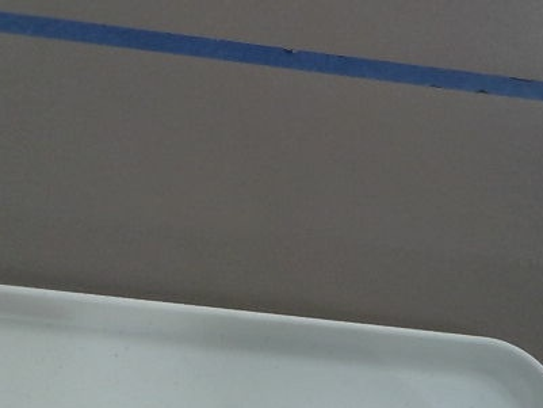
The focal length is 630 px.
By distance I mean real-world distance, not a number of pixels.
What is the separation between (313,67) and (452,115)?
2.54 inches

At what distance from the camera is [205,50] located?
10.96 inches

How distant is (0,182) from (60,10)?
80mm

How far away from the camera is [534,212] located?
0.844ft

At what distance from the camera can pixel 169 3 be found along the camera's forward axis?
11.24 inches

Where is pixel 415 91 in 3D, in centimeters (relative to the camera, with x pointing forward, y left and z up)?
(27.5, -6.3, 4.9)

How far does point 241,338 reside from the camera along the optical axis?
0.23 meters

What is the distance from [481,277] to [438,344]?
0.04 meters

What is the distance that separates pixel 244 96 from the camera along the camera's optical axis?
0.890 feet

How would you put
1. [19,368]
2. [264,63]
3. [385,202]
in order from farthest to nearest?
[264,63]
[385,202]
[19,368]

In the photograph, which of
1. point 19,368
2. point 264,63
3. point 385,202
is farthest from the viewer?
point 264,63

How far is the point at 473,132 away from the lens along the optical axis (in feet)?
0.88

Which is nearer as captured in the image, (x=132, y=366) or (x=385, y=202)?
(x=132, y=366)

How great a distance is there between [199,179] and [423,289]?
10.0cm

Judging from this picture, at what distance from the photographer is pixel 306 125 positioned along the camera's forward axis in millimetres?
268

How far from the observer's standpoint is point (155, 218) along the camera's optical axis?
252mm

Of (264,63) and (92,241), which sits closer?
(92,241)

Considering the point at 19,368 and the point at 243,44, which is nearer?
the point at 19,368

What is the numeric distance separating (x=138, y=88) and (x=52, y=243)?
0.237 feet

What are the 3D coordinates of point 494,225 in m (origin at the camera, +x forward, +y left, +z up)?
(0.255, -0.093, -0.009)

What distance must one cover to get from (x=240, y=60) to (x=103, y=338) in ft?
0.42

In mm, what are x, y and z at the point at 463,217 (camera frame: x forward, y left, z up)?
(255, -80, -5)

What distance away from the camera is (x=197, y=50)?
278mm
